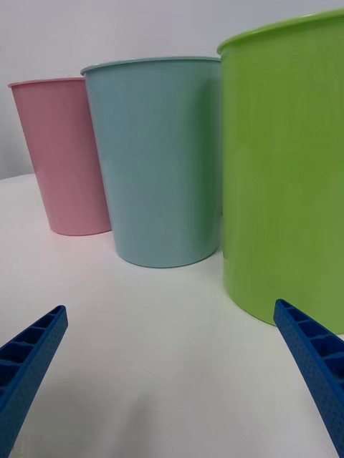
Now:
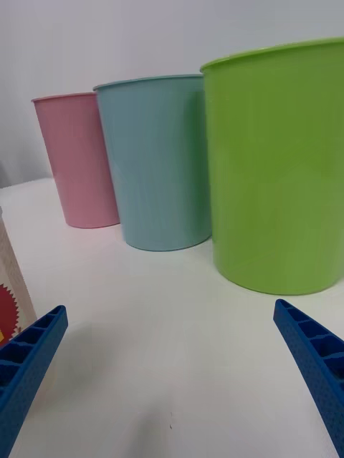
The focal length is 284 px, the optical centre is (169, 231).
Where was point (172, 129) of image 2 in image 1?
[177, 123]
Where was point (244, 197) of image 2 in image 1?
[270, 214]
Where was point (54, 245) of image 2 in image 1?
[34, 255]
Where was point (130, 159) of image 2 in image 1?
[125, 159]
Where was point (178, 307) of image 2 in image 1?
[183, 348]
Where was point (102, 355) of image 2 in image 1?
[85, 423]
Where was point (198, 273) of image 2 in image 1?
[204, 298]
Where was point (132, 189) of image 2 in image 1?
[126, 195]
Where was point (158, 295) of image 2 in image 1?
[156, 330]
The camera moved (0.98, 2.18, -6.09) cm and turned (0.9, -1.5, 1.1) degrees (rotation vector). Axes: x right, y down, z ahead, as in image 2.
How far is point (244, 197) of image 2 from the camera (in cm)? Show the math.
Same point in image 1: (270, 214)
Lens distortion: small
Without the rotation = (270, 214) rotated by (-0.9, 1.5, -1.1) degrees = (278, 216)
Disparity in x = 278 - 244 = 34 px
Pixels from centre = 278 - 169 = 109 px
Depth = (focal length * move right - pixels from centre * move ahead) / disparity = (284 * 0.98 - 109 * (-6.09)) / 34 = (278.32 - (-663.81)) / 34 = 942.13 / 34 = 27.7 cm
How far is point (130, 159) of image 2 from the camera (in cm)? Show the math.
Same point in image 1: (125, 159)
Lens distortion: small
Without the rotation = (125, 159) rotated by (-0.9, 1.5, -1.1) degrees = (131, 165)
Disparity in y = 165 - 159 = 6 px, too small to triangulate
Depth ~ 36.3 cm
